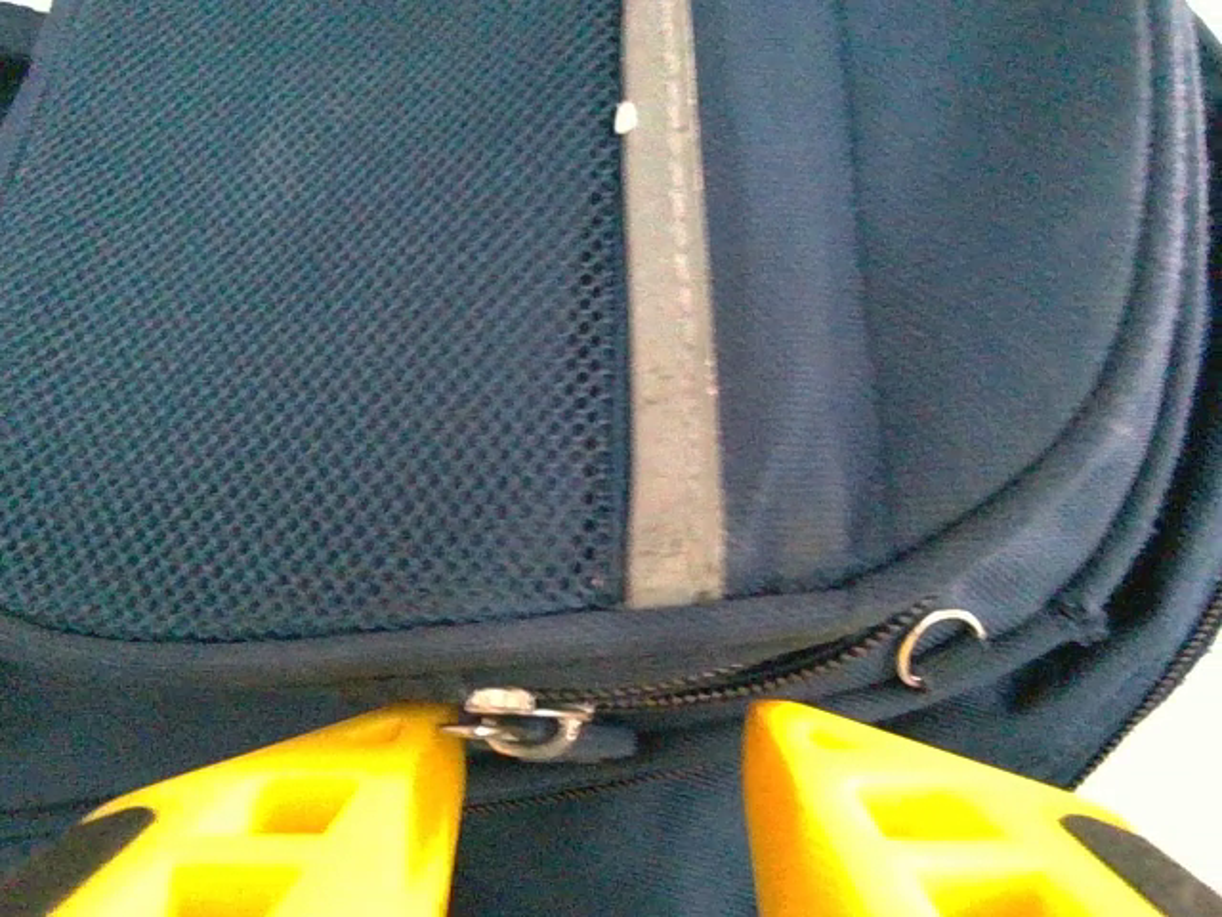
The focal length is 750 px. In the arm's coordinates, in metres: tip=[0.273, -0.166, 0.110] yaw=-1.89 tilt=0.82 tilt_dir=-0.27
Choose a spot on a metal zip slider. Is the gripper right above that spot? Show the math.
Metal zip slider: pixel (518, 726)
Going straight down, the gripper lands at: (604, 739)
Gap right in the picture ≈ -0.009 m
Gap up in the picture ≈ 0.001 m
Picture right, in the arm's axes = (cos(yaw), sin(yaw)) = (cos(-1.89), sin(-1.89)) = (-0.314, -0.949)
Picture up, in the arm's axes = (-sin(yaw), cos(yaw)) = (0.949, -0.314)
Move = gap right × picture right + gap up × picture up = -0.009 × (-0.314, -0.949) + 0.001 × (0.949, -0.314) = (0.004, 0.008) m
Target = tip + move = (0.273, -0.166) + (0.004, 0.008) = (0.277, -0.158) m
Distance to move = √(0.004² + 0.008²) = 0.009 m
Lined up (within 0.02 m)? 0.009 < 0.02, so yes
